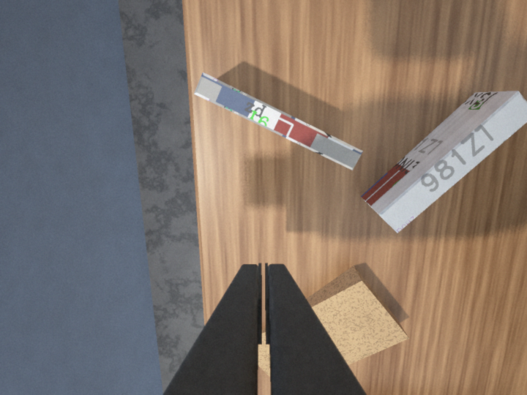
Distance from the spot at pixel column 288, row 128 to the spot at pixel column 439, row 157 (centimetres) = 6.5
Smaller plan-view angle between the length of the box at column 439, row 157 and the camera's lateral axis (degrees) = 45
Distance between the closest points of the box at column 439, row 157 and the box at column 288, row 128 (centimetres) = 2.5
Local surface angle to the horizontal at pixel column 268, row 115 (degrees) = 0
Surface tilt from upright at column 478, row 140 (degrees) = 90
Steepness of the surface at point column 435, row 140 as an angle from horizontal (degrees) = 90
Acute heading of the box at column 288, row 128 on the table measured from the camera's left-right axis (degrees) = 25
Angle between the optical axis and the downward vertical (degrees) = 16
